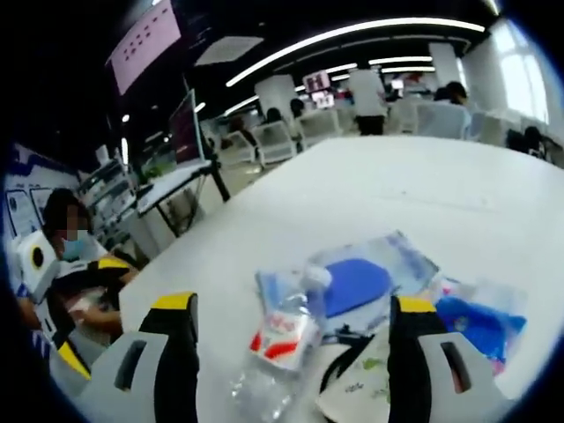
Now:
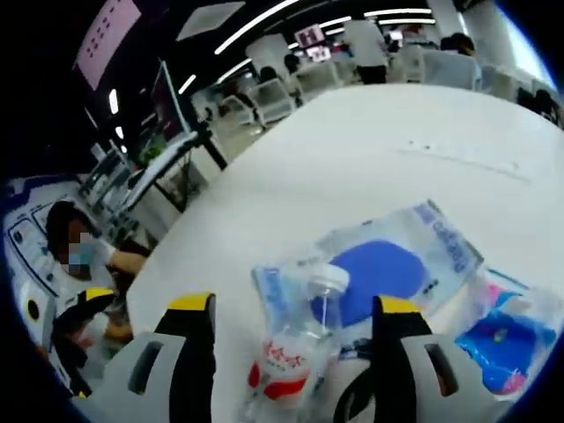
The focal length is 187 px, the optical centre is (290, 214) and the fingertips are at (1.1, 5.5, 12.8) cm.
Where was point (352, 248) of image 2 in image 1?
[335, 263]
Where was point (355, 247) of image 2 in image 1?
[337, 262]
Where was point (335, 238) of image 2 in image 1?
[321, 255]
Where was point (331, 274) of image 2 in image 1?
[322, 275]
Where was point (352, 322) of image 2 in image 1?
[333, 315]
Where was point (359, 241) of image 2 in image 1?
[341, 258]
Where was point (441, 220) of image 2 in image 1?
[405, 243]
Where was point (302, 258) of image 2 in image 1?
[295, 269]
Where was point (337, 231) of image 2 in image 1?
[324, 250]
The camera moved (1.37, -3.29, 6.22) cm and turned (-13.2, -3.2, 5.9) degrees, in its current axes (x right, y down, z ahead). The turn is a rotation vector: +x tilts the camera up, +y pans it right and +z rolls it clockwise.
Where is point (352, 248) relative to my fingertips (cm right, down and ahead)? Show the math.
In image 1: (335, 263)
Lens distortion: small
With the camera's turn undone = (335, 263) rotated by (13.2, 3.2, -5.9) degrees = (347, 214)
Parallax in y = 214 − 248 = -34 px
Pixels from centre = 214 − 214 = 0 px
Depth = (focal length × move down − pixels from centre × move ahead) / parallax = (187 × (-3.29) − 0 × 6.22) / (-34) = (-615.23 − 0) / (-34) = -615.23 / (-34) = 18.1 cm
Right of the camera ≈ 6.2 cm
Down from the camera ≈ 3.4 cm
From the fingertips = (right, down, depth) − fingertips = (6.2, 3.4, 18.1) − (1.1, 5.5, 12.8) = (5.1, -2.1, 5.3) cm
Between the fingers? no
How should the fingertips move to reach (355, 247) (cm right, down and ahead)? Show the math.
In image 1: (337, 262)
Lens distortion: small
With the camera's turn undone = (337, 262) rotated by (13.2, 3.2, -5.9) degrees = (349, 213)
Parallax in y = 213 − 247 = -34 px
Pixels from centre = 213 − 214 = -1 px
Depth = (focal length × move down − pixels from centre × move ahead) / parallax = (187 × (-3.29) − (-1) × 6.22) / (-34) = (-615.23 − (-6.22)) / (-34) = -609.01 / (-34) = 17.9 cm
Right of the camera ≈ 6.5 cm
Down from the camera ≈ 3.3 cm
From the fingertips = (right, down, depth) − fingertips = (6.5, 3.3, 17.9) − (1.1, 5.5, 12.8) = (5.4, -2.2, 5.1) cm
Between the fingers? no
